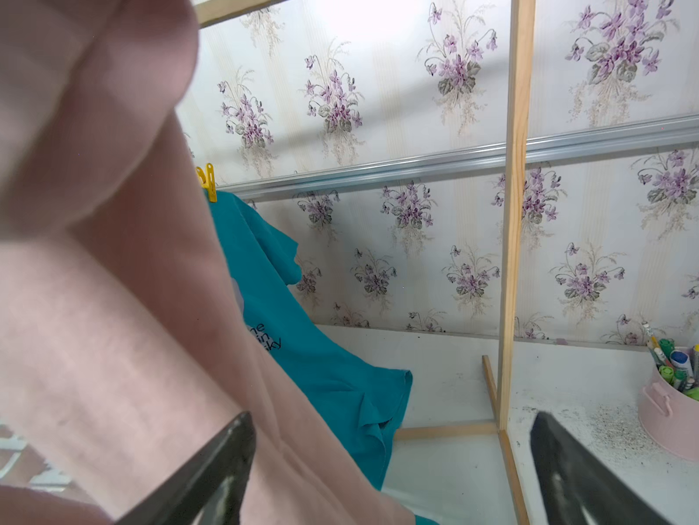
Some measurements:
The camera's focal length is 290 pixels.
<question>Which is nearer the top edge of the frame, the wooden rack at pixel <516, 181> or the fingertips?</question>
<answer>the wooden rack at pixel <516, 181></answer>
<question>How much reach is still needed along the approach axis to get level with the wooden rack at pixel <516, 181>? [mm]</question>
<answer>228 millimetres</answer>
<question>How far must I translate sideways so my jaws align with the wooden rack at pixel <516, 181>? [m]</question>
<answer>0.12 metres to the right</answer>
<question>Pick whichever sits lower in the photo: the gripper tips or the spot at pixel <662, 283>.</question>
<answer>the gripper tips</answer>
